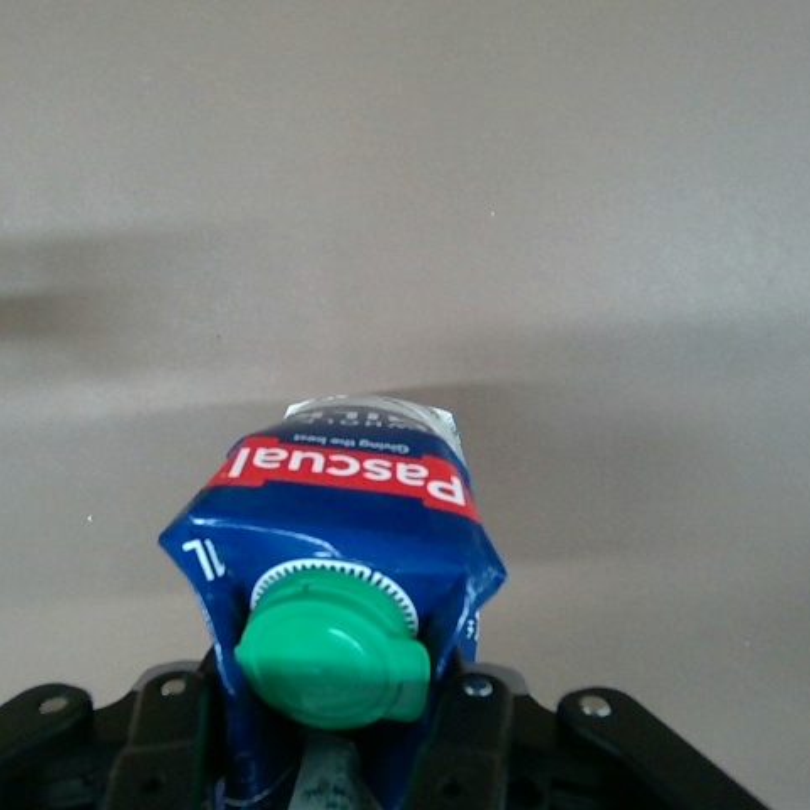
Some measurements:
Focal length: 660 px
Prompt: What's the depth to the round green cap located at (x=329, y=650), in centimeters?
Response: It's 10.9 centimeters away.

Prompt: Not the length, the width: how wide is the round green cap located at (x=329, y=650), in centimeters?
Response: I'd say 3.3 centimeters.

